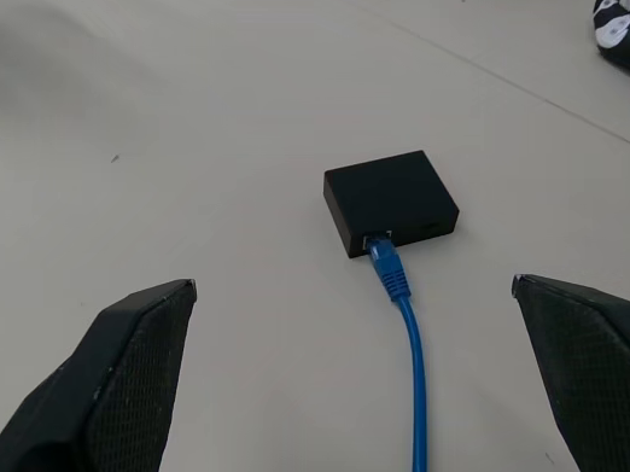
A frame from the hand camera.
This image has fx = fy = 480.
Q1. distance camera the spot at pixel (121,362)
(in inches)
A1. 2.6

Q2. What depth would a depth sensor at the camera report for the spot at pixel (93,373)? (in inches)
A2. 2.5

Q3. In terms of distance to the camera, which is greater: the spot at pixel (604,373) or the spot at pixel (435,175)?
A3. spot at pixel (435,175)

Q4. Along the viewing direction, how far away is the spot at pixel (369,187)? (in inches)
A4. 8.8

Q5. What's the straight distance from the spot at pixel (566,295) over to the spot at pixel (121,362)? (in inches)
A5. 2.9

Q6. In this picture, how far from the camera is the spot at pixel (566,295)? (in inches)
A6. 3.3

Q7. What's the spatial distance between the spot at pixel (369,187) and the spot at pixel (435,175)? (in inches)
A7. 1.3

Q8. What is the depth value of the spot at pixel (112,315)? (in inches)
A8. 2.9

